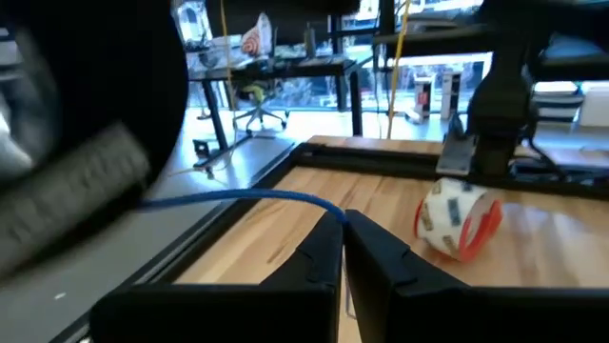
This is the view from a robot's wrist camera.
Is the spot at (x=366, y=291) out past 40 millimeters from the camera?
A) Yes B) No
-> A)
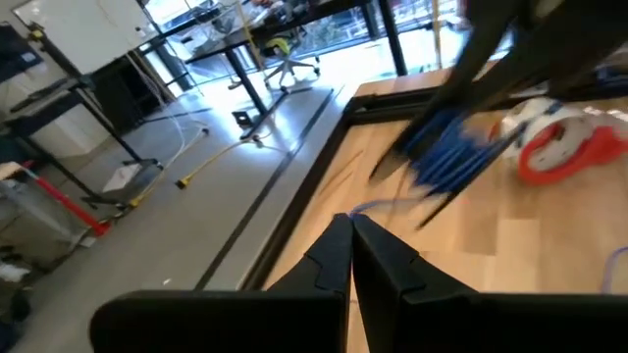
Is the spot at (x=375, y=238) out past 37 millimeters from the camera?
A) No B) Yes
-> B)
